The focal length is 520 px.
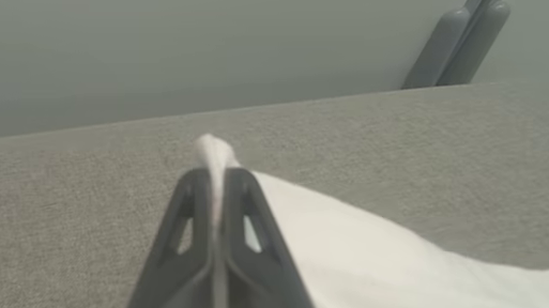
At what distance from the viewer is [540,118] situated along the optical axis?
34.0 centimetres

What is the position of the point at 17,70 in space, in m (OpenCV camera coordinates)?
(-0.217, -0.071, 0.426)

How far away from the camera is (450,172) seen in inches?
10.47

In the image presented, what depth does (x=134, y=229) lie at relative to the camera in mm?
190

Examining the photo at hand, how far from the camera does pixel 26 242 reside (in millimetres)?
173

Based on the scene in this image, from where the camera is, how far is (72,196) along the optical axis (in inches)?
7.72

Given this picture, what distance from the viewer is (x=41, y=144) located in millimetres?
217

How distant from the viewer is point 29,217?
0.18 m

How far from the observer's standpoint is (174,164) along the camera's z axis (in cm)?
22.5

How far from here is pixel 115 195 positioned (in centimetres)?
20.2

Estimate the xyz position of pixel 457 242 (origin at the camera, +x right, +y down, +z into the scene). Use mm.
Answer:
(76, 37, 228)

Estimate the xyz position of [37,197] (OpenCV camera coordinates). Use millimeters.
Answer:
(-89, 16, 191)
